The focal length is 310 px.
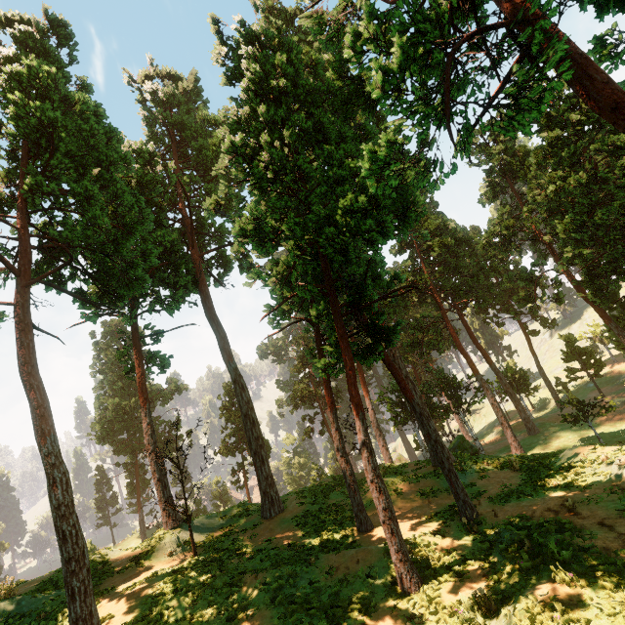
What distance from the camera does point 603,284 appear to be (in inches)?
1089

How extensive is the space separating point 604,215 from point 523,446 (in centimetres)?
2514

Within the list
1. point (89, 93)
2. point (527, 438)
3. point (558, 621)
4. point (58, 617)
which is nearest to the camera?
point (558, 621)

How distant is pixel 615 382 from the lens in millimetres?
42781

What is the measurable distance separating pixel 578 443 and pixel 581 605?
30.2 meters

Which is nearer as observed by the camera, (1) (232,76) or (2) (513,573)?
(2) (513,573)

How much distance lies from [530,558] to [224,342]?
766 inches

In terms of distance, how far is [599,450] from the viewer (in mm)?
15688

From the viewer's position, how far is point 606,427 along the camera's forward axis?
102 feet

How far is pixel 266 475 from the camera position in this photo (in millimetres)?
20562

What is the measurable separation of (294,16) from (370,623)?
41.4 meters

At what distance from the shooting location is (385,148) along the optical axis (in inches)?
272

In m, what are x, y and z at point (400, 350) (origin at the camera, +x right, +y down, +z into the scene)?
(14.46, 6.15, 51.12)

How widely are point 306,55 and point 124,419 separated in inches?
2206

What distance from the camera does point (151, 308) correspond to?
73.5ft

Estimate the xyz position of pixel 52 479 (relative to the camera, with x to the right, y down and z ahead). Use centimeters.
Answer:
(-922, 593, 1107)

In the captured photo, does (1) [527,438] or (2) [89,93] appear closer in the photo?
(2) [89,93]

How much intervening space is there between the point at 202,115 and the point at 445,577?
3435 centimetres

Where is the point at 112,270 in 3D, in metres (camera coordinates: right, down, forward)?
(-10.83, -2.25, 16.95)

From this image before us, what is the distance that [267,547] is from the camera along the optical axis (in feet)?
53.9

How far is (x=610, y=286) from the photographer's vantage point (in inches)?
1008

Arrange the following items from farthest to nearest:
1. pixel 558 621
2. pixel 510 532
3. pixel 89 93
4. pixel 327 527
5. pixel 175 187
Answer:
pixel 175 187 > pixel 89 93 > pixel 327 527 > pixel 510 532 > pixel 558 621

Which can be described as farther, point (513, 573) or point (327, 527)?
point (327, 527)
